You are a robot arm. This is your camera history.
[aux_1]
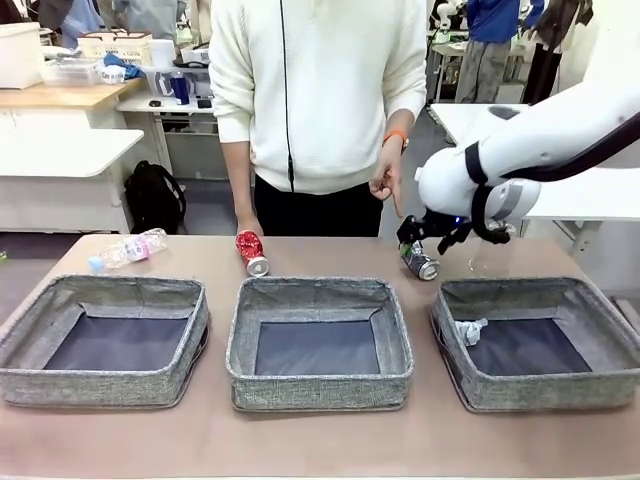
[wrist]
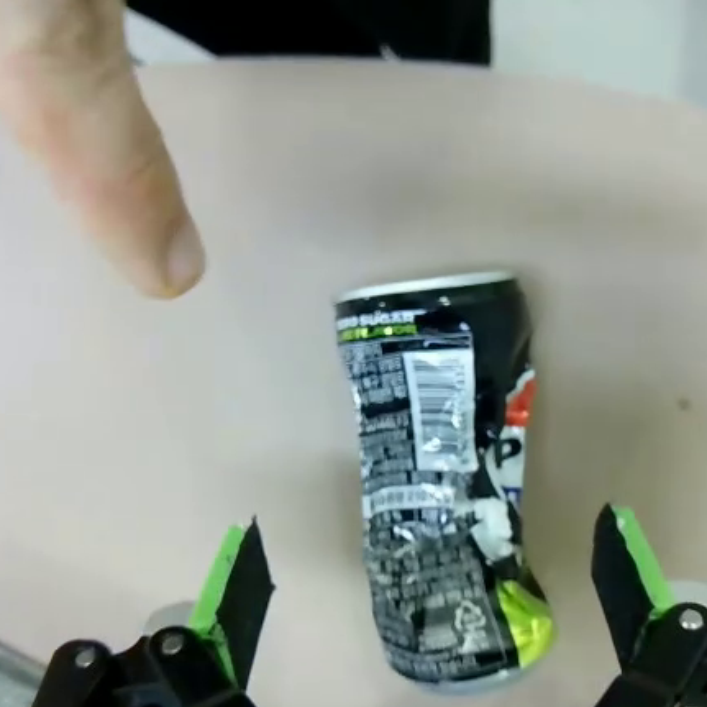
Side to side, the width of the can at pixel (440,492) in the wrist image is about 41mm.
